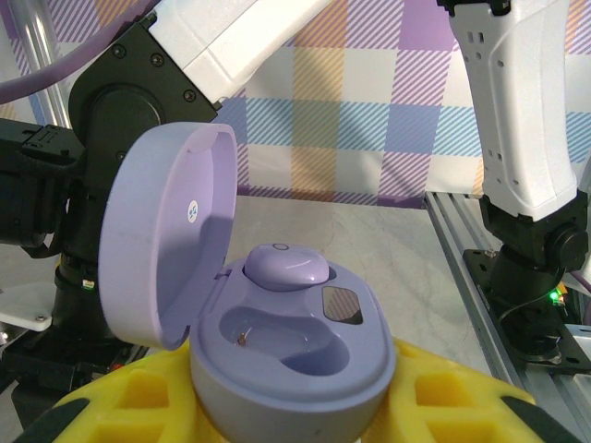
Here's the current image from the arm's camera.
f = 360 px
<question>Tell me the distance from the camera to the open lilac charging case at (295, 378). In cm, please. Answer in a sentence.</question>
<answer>Looking through the camera, the open lilac charging case at (295, 378) is about 5.5 centimeters away.</answer>
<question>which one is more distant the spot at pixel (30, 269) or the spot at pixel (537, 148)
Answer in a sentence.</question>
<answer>Depth comparison of the spot at pixel (30, 269) and the spot at pixel (537, 148): the farther is the spot at pixel (30, 269).</answer>
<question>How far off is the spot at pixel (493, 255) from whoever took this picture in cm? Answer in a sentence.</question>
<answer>From the lens, the spot at pixel (493, 255) is about 49.9 centimeters away.</answer>
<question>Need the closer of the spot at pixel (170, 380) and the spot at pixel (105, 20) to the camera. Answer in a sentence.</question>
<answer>Of the spot at pixel (170, 380) and the spot at pixel (105, 20), the lower depth value goes to the spot at pixel (170, 380).</answer>
